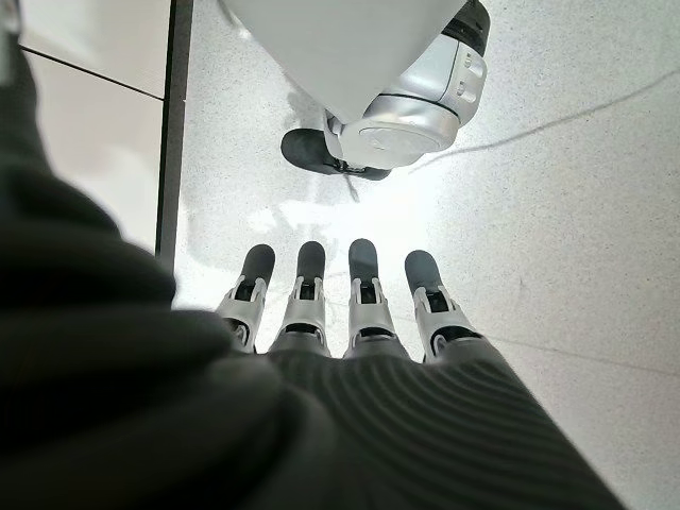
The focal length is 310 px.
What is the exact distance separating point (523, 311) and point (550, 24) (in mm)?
454

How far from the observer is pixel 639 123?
1.542ft

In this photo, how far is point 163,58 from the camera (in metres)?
0.441

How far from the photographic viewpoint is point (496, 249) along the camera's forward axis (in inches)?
21.39

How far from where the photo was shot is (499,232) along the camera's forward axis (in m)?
0.536

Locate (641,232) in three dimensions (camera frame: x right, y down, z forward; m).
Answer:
(0.535, -0.042, 0.502)

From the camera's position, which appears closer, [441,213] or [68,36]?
[68,36]

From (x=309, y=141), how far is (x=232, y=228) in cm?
21.1

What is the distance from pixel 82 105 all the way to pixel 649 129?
0.778 meters

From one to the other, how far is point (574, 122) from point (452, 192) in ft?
0.667

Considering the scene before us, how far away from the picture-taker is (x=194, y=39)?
1.707ft

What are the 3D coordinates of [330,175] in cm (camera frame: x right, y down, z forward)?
(3.4, -14.4, 55.2)

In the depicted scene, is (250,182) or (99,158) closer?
(99,158)

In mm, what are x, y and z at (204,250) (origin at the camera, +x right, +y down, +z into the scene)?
(-203, -14, 599)

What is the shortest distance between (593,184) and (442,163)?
23.7 cm

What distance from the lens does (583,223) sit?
51.3 centimetres

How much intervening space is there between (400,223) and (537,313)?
29.0cm

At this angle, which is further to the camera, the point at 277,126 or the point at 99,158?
the point at 277,126

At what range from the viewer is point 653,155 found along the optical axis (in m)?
0.475

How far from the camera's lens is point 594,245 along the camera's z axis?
51.8cm

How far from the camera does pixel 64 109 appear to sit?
32.2cm
